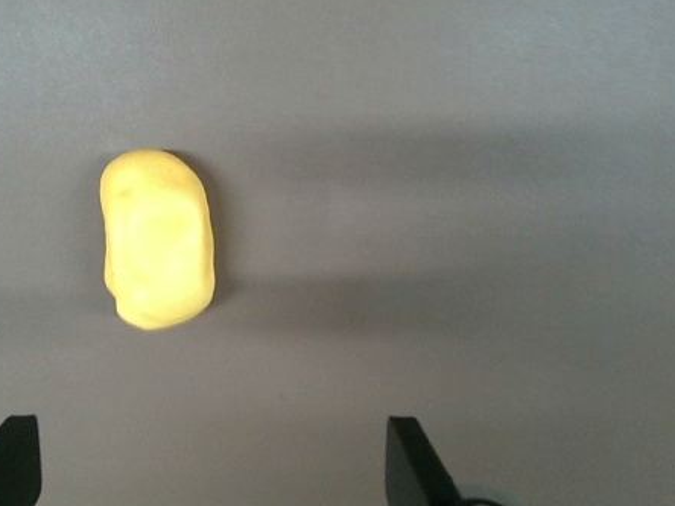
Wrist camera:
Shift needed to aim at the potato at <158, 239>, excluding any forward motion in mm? 32 mm left, 50 mm up
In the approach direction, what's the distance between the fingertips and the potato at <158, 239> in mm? 111 mm
